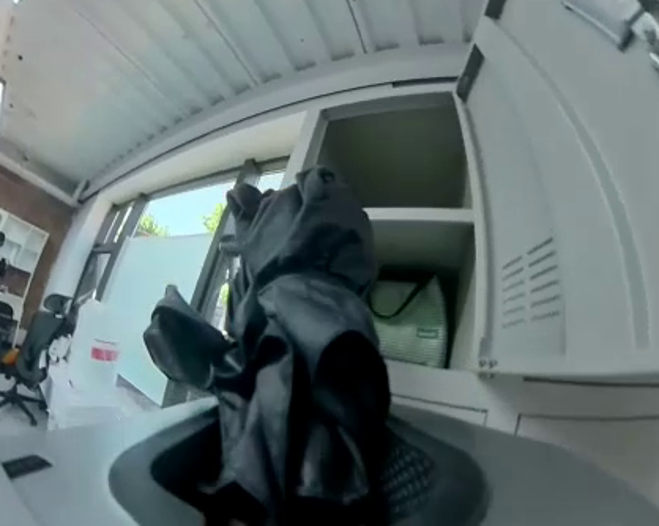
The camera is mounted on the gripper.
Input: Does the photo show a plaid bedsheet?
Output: nope
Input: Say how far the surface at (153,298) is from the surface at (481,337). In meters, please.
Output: 2.021 metres
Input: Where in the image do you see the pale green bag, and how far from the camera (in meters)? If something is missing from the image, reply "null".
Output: (410,320), 0.432 metres
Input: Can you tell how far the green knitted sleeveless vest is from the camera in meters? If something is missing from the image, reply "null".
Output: null
